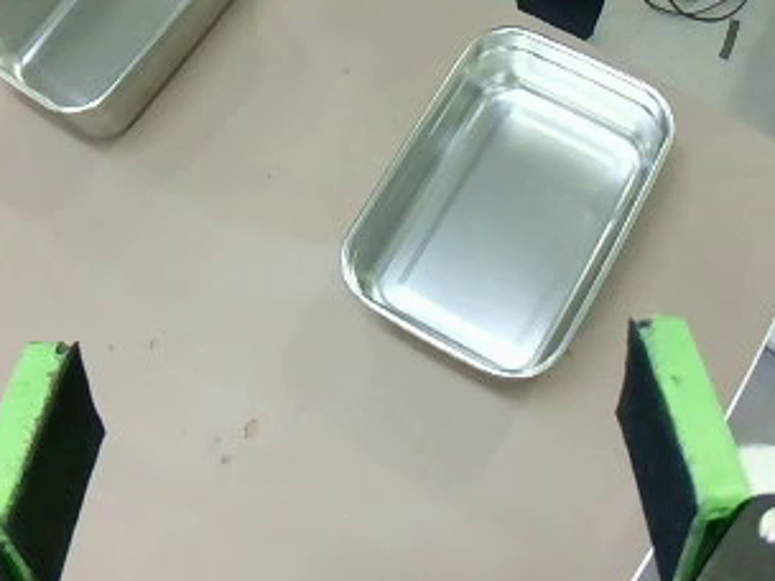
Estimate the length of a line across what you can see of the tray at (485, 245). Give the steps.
Actual span ≈ 13.4 cm
Opposite edges: (405, 146), (616, 254)
Span in pixels = √((616 - 405)² + (254 - 146)²) = 237 px
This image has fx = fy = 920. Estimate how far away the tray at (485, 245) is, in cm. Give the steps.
Distance from the camera = focal length · actual span / span in pixels = 920 · 13.4 / 237 = 52.0 cm
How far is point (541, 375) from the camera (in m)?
0.49
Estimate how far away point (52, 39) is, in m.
0.63
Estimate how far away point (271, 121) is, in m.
0.57
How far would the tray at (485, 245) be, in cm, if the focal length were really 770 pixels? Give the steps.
Distance from the camera = focal length · actual span / span in pixels = 770 · 13.4 / 237 = 43.5 cm
